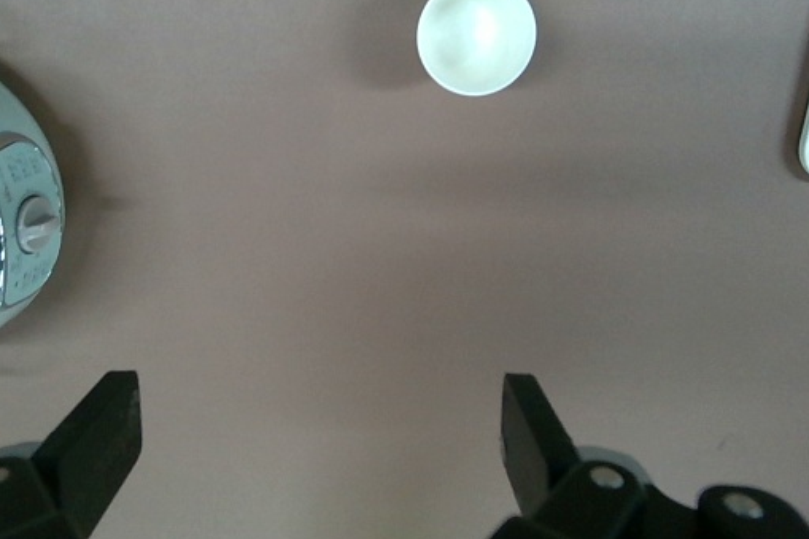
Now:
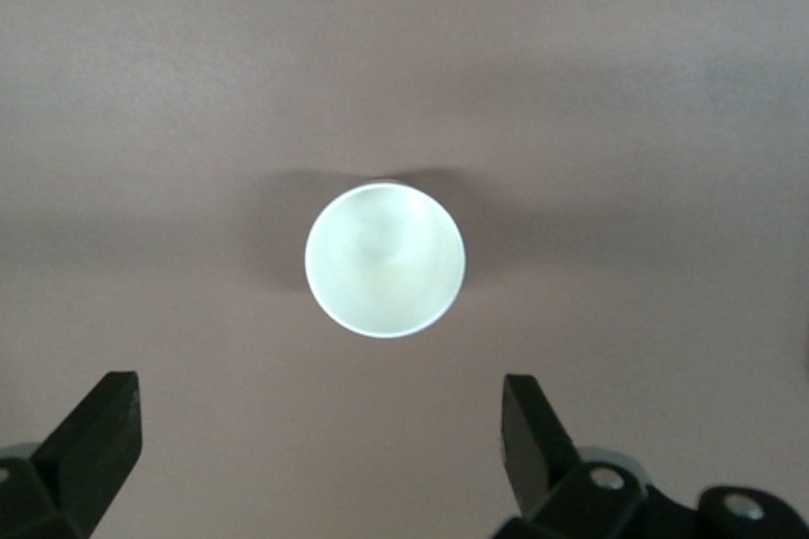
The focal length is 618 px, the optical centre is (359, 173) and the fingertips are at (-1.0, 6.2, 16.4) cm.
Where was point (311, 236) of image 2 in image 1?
[421, 17]
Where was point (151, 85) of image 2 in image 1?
out of view
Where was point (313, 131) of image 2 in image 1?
out of view
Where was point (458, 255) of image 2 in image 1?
[530, 33]
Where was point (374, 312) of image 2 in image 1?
[462, 79]
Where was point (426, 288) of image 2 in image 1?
[502, 63]
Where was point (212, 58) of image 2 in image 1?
out of view
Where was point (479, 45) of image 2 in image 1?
out of view
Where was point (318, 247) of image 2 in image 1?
[425, 27]
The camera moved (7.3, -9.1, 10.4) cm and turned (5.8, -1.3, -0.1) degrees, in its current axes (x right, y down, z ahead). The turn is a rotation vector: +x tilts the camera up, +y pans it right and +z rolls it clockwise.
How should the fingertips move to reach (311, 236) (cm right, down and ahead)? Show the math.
Match in image 1: (421, 17)
Lens distortion: small
Without the rotation = (421, 17) rotated by (-5.8, 1.3, 0.1) degrees = (434, 82)
Shift in y = 82 - 236 = -154 px
Pixels from centre = 82 - 173 = -91 px
Depth = (focal length × move down - pixels from centre × move ahead) / shift = (618 × (-9.1) - (-91) × 10.4) / (-154) = (-5623.8 - (-946.4)) / (-154) = -4677.4 / (-154) = 30.4 cm
Right of the camera = (x - centre x) × depth / focal length = (311 - 359) × 30.4 / 618 = -2.4 cm
Down from the camera = (y - centre y) × depth / focal length = (236 - 173) × 30.4 / 618 = 3.1 cm
From the fingertips = (right, down, depth) - fingertips = (-2.4, 3.1, 30.4) - (-1.0, 6.2, 16.4) = (-1.4, -3.1, 14.0) cm
Would the fingertips close on that exact spot? no
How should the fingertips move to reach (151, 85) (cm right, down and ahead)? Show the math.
Match in image 1: out of view, so can't triangulate
Estimated depth ≈ 37.3 cm
Right of the camera = (x - centre x) × depth / focal length = (151 - 359) × 37.3 / 618 = -12.6 cm
Down from the camera = (y - centre y) × depth / focal length = (85 - 173) × 37.3 / 618 = -5.3 cm
From the fingertips = (right, down, depth) - fingertips = (-12.6, -5.3, 37.3) - (-1.0, 6.2, 16.4) = (-11.6, -11.5, 20.9) cm
Would the fingertips close on that exact spot? no
